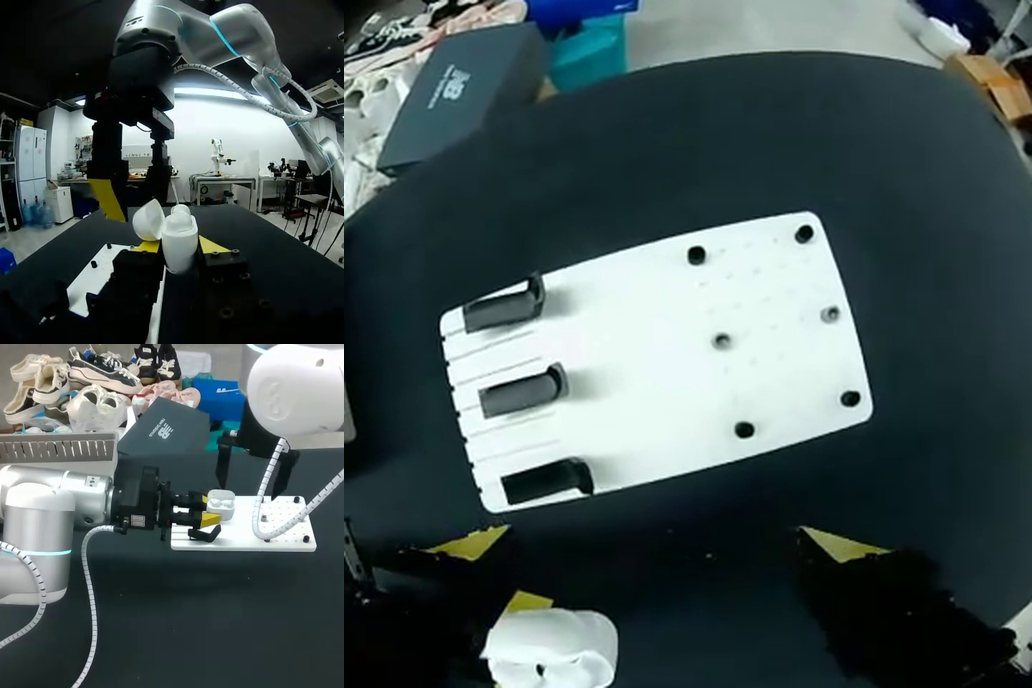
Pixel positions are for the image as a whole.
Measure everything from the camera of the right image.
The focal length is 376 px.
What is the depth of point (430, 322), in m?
0.267
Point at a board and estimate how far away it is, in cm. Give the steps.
Location: (668, 349)
Opposite edges: (625, 249), (682, 474)
Span in pixels = √((682 - 625)² + (474 - 249)²) = 232 px
Physical span ≈ 16.1 cm
Distance = focal length · physical span / span in pixels = 376 · 16.1 / 232 = 26.1 cm
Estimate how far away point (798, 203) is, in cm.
24.7
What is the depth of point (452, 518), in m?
0.271
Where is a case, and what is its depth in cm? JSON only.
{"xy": [555, 650], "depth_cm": 10.1}
